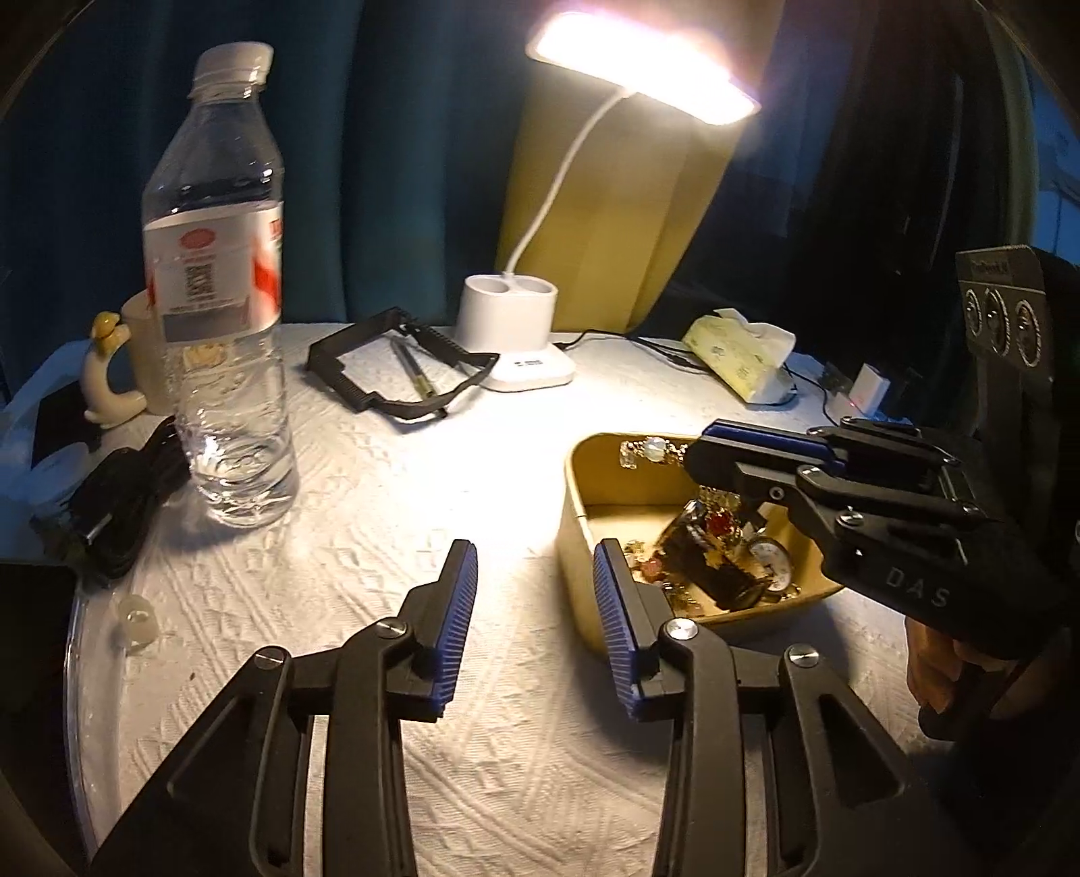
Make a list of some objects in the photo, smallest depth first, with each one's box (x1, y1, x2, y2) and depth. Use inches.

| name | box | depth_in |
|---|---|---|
| yellow storage box | [557, 434, 842, 654] | 9.5 |
| black plastic frame | [305, 308, 498, 421] | 11.3 |
| pen | [390, 338, 448, 420] | 12.3 |
| yellow tissue pack | [682, 308, 796, 405] | 15.7 |

